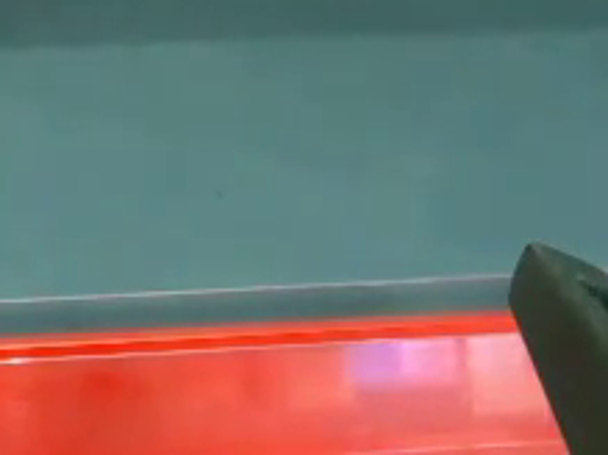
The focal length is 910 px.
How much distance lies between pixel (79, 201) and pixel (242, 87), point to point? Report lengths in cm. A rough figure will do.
Roughly 8 centimetres in a straight line.
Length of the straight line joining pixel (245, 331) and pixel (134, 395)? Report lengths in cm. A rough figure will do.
roughly 3 centimetres
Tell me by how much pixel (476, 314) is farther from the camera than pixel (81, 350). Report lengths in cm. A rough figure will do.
by 3 centimetres
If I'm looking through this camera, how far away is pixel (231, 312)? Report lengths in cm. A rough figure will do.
22 centimetres, roughly.
